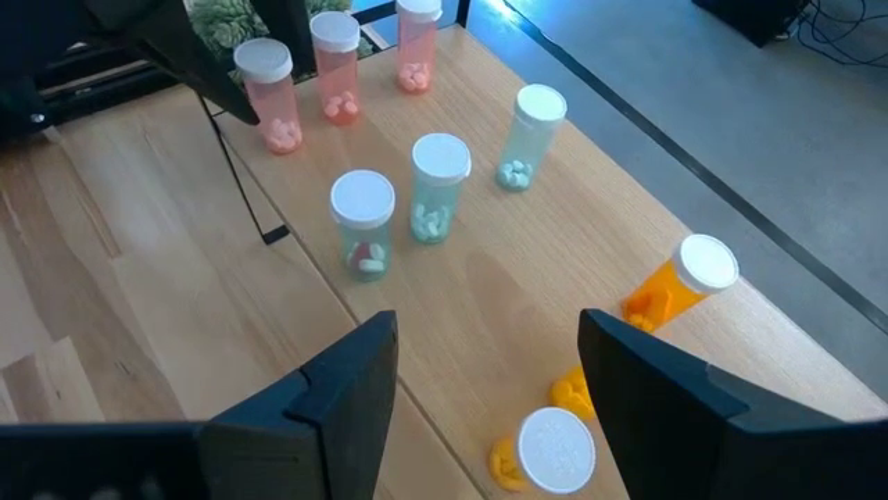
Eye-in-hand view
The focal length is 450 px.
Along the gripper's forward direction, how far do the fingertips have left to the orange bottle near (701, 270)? 7.8 cm.
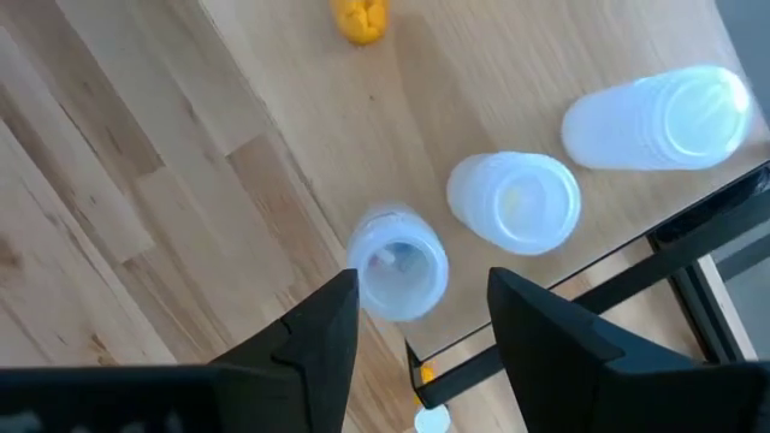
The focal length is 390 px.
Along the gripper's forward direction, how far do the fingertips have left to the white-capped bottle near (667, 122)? 2.6 cm.
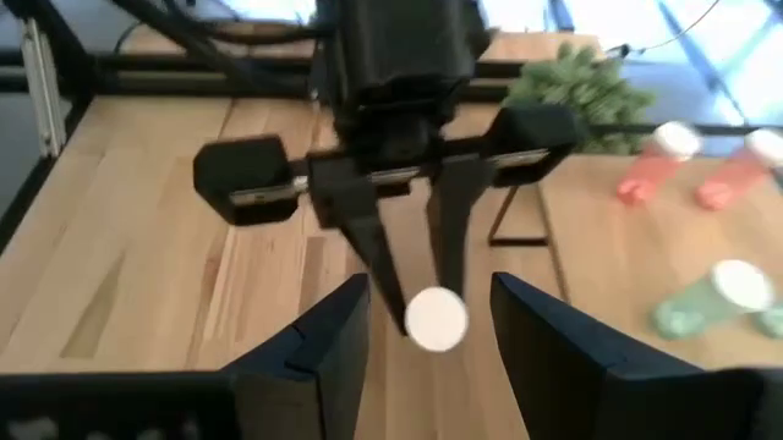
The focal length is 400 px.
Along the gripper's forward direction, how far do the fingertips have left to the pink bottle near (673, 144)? 15.9 cm.
